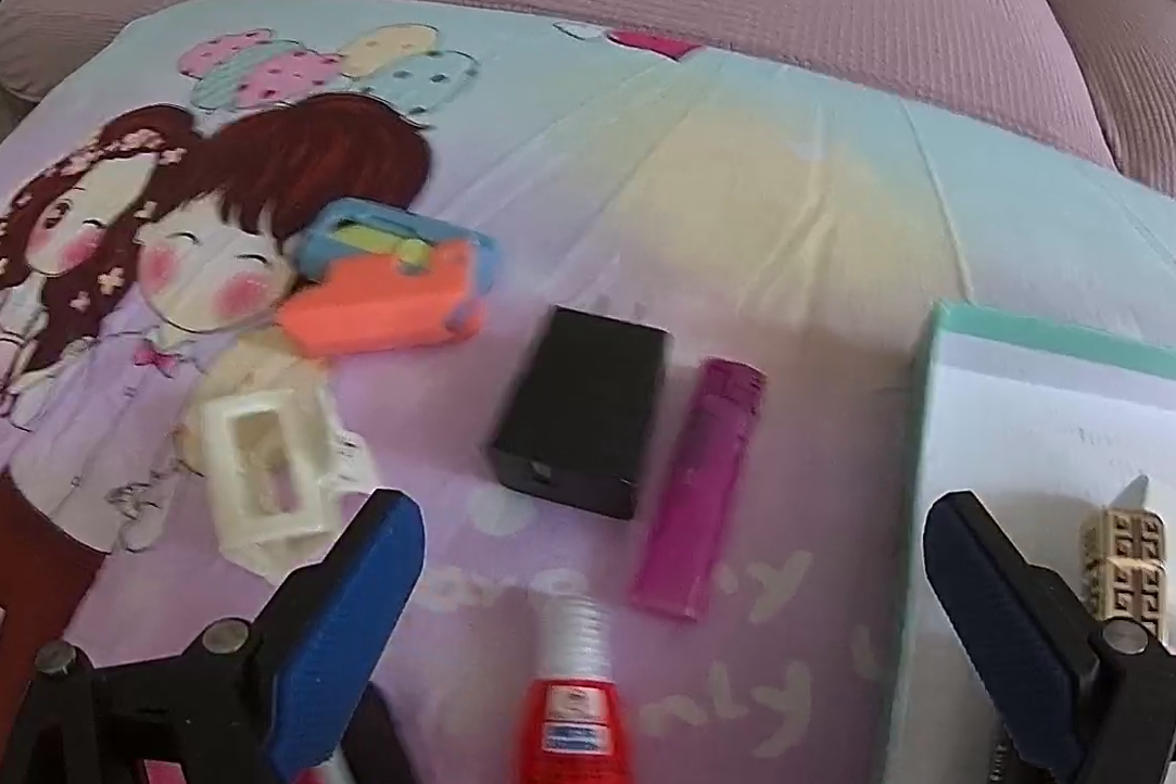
Which one is more in the foreground, the black box at (578, 419) or the red bottle? -> The red bottle
Teleop here, how wide is the purple lighter so I can set the jaws in centimeters? Round it. -> 2 centimetres
What's the black box at (578, 419)'s width in centimeters? Round it. -> 4 centimetres
Identify whichever of the cartoon-print cloth and the purple lighter lies farther from the camera. -> The cartoon-print cloth
